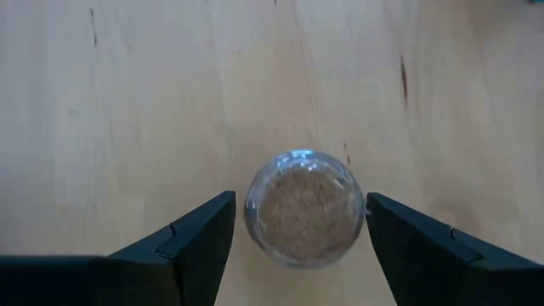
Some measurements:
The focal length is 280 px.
Find: distance between gripper tips and the small round jar at (304, 201). (Unit: cm) Digits only.
2.2

